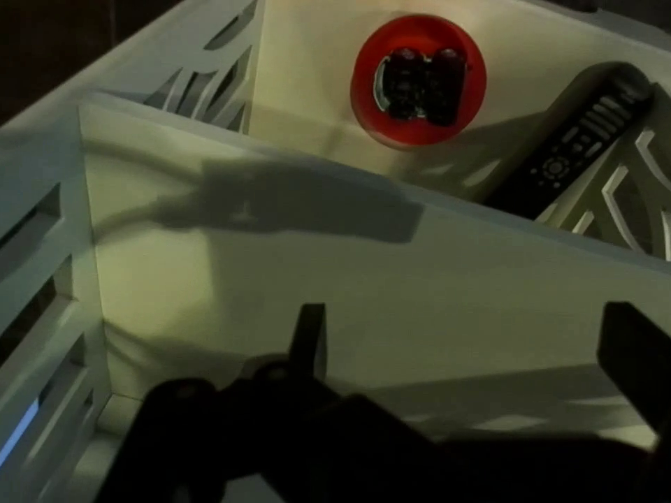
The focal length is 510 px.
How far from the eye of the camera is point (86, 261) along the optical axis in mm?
264

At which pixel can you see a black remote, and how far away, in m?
(562, 150), 0.493 m

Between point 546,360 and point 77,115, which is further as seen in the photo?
point 546,360

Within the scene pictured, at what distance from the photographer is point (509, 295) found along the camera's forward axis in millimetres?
245

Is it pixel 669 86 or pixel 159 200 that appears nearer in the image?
pixel 159 200

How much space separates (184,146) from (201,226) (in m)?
0.04

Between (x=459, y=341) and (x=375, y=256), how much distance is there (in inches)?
2.84

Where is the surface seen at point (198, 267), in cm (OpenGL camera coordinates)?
(-7.0, -0.8, -26.7)

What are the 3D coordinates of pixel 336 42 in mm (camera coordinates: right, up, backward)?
(2, 196, -482)

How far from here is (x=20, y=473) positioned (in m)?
0.26

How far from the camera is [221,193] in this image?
23.6cm

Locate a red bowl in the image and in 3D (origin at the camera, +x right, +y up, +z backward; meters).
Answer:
[419, 129], at (0.081, 0.117, -0.488)

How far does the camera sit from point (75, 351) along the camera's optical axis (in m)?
0.29

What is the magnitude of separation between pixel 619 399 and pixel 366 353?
5.75 inches

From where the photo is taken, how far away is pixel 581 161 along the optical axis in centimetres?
49.5

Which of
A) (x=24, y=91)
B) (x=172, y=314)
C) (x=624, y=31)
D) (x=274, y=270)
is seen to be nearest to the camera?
(x=274, y=270)

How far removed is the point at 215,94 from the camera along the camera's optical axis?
39.4 cm

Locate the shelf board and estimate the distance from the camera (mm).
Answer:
(408,279), 250 mm

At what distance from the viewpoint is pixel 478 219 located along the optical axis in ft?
0.72

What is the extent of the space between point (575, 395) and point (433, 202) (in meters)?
0.15
